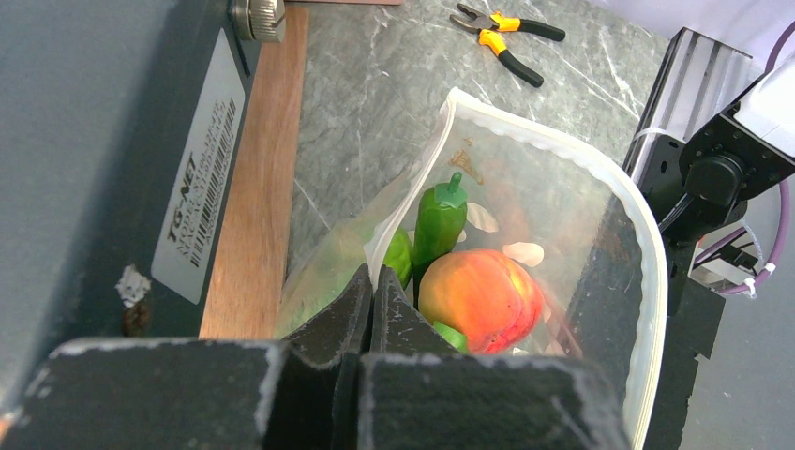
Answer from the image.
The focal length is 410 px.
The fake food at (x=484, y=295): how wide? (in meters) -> Just about 0.073 m.
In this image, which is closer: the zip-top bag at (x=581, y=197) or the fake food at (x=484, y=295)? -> The zip-top bag is closest.
